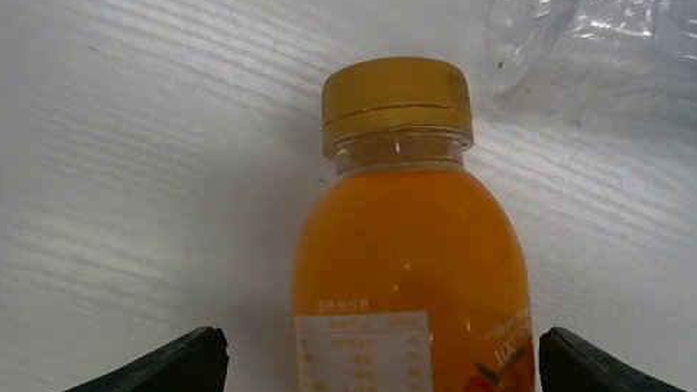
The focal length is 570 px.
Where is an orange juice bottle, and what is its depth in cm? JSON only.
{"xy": [411, 285], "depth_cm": 12.3}
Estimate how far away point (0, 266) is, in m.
0.16
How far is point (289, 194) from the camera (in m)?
0.17
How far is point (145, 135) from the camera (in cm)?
16.1
